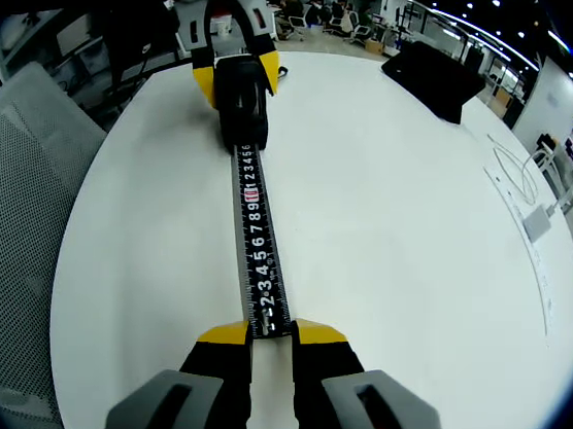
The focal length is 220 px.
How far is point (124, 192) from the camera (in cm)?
18.7
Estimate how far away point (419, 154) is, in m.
0.214
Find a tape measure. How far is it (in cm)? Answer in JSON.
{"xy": [263, 285], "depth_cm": 13.1}
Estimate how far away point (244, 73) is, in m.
0.157
